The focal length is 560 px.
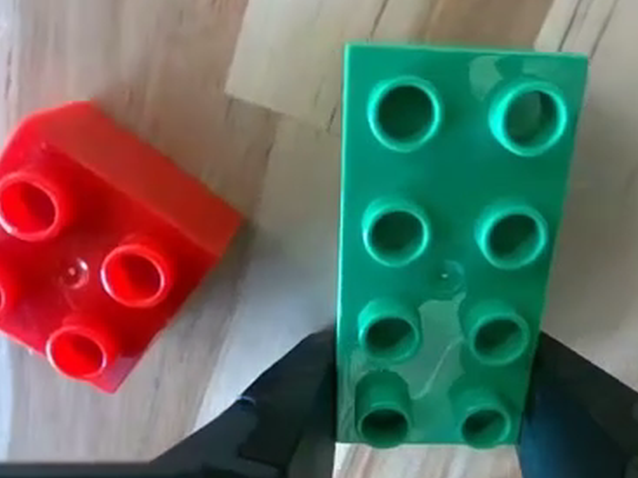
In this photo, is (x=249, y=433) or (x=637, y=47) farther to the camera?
(x=637, y=47)

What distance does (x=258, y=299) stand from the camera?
0.106 metres

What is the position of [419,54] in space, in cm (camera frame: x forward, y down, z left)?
(7.1, -2.3, -1.3)

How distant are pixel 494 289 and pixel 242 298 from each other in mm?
48

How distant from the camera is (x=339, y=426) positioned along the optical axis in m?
0.090

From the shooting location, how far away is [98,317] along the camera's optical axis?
8.5cm

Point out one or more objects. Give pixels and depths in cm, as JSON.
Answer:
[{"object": "green brick", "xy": [454, 242], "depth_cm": 7.8}, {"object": "red brick", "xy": [79, 242], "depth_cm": 8.3}]

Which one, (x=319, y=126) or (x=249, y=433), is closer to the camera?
(x=249, y=433)

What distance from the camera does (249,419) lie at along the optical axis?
69 millimetres

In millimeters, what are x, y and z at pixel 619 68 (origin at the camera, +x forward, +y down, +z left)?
(87, -28, -49)

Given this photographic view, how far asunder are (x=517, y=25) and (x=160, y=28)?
55mm

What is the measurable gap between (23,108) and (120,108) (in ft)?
0.051

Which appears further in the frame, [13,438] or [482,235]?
[13,438]

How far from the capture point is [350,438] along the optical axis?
90 millimetres

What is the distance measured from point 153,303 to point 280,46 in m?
0.044

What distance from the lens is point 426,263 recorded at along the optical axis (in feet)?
0.260

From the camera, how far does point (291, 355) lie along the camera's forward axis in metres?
0.090

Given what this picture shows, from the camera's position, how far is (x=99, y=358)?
0.286ft
